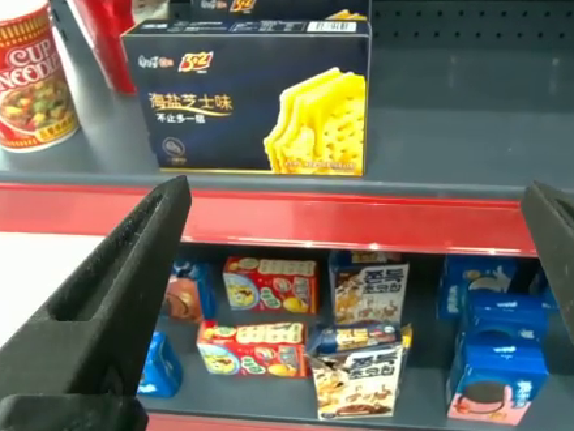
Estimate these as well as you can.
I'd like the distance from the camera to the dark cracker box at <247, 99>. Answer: It's roughly 0.298 metres from the lens.
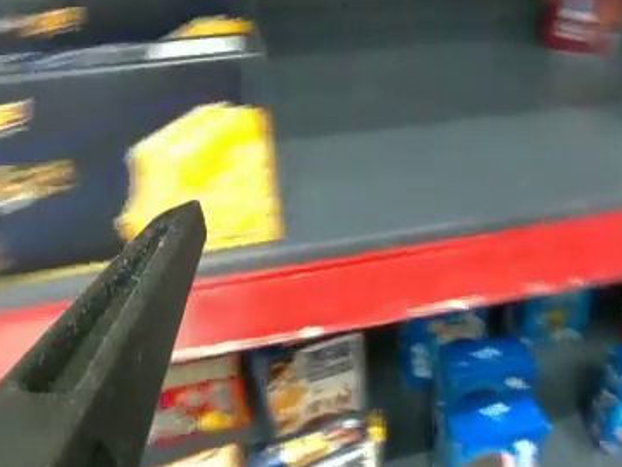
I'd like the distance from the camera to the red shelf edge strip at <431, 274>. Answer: It's roughly 0.317 metres from the lens.
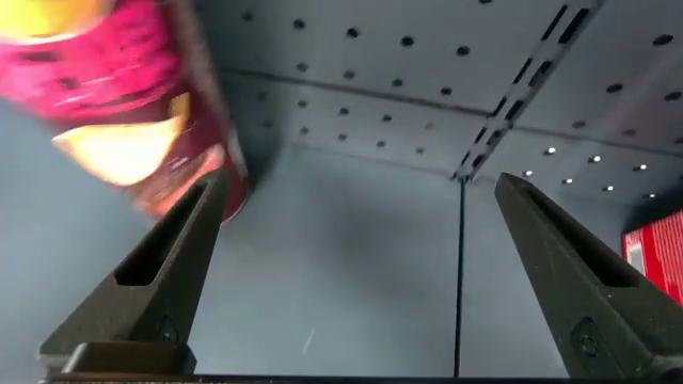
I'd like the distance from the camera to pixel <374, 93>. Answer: It's roughly 0.199 metres from the lens.
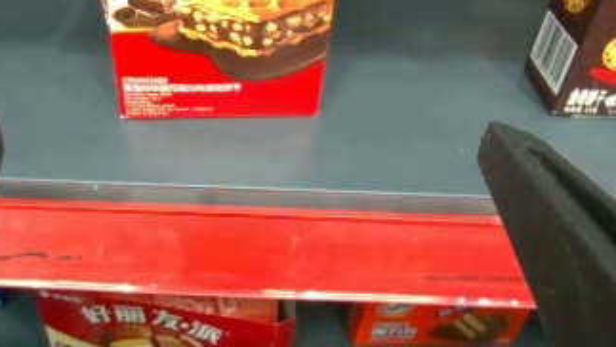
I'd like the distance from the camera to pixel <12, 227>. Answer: It's roughly 0.240 metres from the lens.
